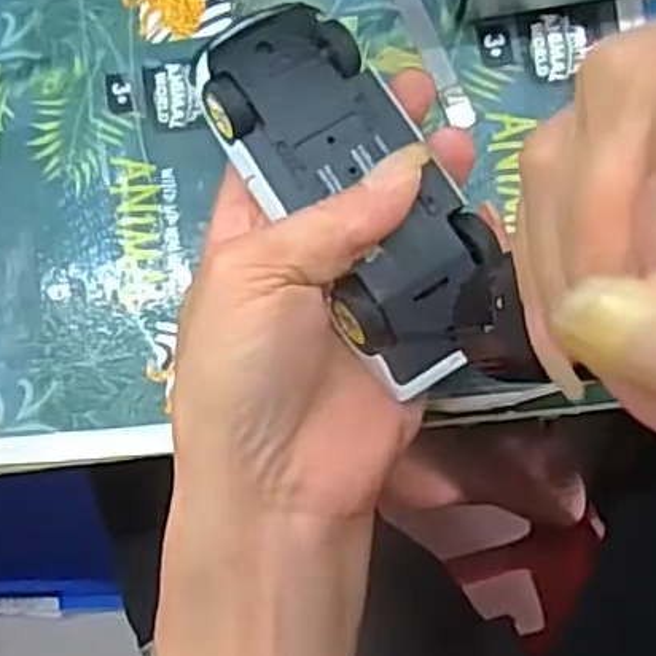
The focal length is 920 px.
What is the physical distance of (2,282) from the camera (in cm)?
34.1

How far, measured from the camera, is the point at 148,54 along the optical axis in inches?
13.51

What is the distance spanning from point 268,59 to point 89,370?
13.2 centimetres

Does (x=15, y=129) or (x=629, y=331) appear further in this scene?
(x=15, y=129)

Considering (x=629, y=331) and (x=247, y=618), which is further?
(x=247, y=618)

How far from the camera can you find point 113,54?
1.127 feet

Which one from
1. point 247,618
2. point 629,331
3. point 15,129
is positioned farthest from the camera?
point 15,129

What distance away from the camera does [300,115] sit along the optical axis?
28.6 cm

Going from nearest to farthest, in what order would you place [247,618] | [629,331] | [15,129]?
1. [629,331]
2. [247,618]
3. [15,129]

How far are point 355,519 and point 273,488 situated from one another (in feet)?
0.090

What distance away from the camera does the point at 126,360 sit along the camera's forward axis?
13.26 inches

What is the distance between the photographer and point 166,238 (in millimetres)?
339

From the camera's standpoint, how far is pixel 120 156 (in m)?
0.341

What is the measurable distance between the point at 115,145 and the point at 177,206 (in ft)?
0.112

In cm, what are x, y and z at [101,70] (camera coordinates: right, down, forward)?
(-8.7, -9.9, 34.3)

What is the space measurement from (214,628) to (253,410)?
0.068 metres

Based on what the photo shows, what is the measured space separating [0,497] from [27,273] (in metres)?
0.809

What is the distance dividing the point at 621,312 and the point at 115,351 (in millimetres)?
260

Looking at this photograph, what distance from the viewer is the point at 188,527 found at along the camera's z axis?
265 millimetres

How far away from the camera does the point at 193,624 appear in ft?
0.888

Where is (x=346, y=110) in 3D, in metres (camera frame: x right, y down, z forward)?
(0.005, -0.069, 0.288)

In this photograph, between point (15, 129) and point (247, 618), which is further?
point (15, 129)

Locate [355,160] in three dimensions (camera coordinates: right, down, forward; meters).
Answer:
(0.008, -0.052, 0.286)
